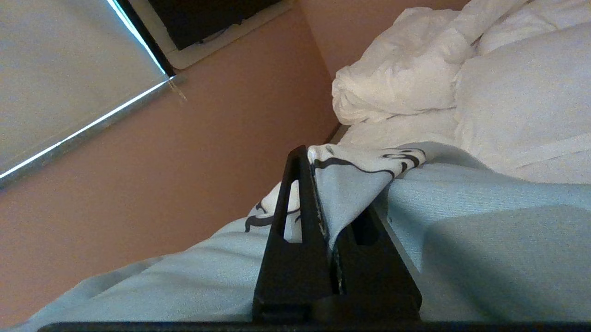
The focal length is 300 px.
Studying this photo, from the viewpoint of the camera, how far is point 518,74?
0.707m

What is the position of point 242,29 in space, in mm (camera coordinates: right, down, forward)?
(-313, -793, 1703)

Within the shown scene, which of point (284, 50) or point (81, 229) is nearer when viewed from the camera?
point (81, 229)

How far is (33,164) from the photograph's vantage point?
0.986 m

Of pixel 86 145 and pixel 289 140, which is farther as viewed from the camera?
pixel 289 140

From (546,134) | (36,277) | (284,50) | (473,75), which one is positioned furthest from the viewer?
(284,50)

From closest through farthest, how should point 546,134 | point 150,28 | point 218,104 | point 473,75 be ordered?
point 546,134, point 473,75, point 150,28, point 218,104

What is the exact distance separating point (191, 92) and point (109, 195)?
60.0 cm

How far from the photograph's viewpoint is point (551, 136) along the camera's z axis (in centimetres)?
65.4

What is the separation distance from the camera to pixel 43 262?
1.005 meters

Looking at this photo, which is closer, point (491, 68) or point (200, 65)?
point (491, 68)

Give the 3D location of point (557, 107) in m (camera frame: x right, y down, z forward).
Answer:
(0.570, -0.131, 0.641)

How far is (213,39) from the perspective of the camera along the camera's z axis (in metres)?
1.538

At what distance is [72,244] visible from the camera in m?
1.071

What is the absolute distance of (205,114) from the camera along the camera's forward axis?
151.7 centimetres

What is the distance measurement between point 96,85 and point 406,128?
3.838ft

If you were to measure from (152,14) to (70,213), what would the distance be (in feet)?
2.894

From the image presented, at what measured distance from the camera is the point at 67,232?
1.060 m

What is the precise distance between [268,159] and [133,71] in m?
0.891

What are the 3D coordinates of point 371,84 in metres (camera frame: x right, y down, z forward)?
(0.259, -0.287, 1.028)

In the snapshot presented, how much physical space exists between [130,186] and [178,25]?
757mm

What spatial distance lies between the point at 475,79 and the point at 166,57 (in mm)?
1220

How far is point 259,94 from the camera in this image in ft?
5.956
